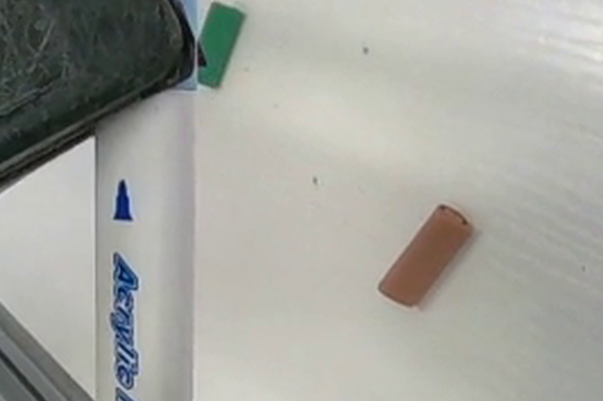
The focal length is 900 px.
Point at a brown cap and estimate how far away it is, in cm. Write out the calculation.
Position in the image: (443, 234)
Endpoints: (393, 299), (460, 213)
Apparent size = sqrt((460 - 393)^2 + (299 - 213)^2) = 109 px
True size ≈ 3.2 cm
Distance = focal length * true size / apparent size = 900 * 3.2 / 109 = 26.4 cm
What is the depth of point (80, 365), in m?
0.418
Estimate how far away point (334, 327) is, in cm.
29.3
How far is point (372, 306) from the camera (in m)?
0.280
